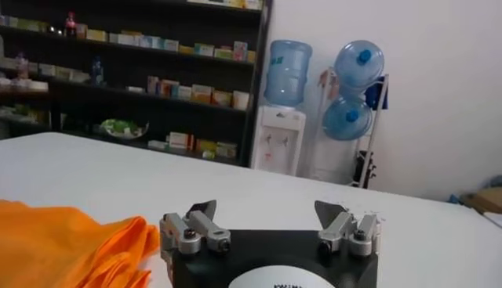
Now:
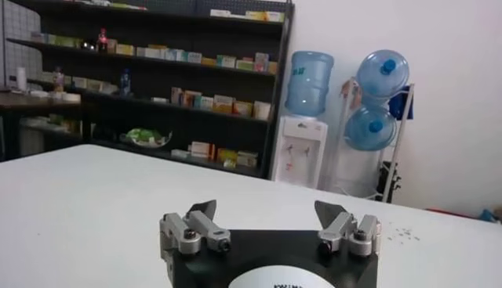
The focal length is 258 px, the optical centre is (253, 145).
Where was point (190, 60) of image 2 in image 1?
[166, 48]
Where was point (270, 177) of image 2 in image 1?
[250, 167]
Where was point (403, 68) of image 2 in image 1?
[378, 59]
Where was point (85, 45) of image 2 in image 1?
[52, 29]
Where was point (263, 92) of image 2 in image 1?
[241, 82]
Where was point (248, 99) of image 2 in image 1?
[227, 89]
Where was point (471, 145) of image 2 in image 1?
[441, 134]
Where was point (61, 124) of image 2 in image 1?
[28, 114]
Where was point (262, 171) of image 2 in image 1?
[241, 162]
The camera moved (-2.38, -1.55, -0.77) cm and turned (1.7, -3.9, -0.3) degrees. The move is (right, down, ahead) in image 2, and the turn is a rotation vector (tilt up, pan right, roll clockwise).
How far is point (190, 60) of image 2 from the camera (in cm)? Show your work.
In image 1: (166, 48)
Lens distortion: small
Corrected for the turn = (166, 48) rotated by (-1.7, 3.9, 0.3) degrees = (186, 58)
Parallax in x = 186 - 190 = -4 px, too small to triangulate
Depth ≈ 186.9 cm
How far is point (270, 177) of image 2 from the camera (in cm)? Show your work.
In image 1: (250, 167)
Lens distortion: small
Corrected for the turn = (250, 167) rotated by (-1.7, 3.9, 0.3) degrees = (267, 175)
Parallax in x = 267 - 270 = -3 px, too small to triangulate
Depth ≈ 178.3 cm
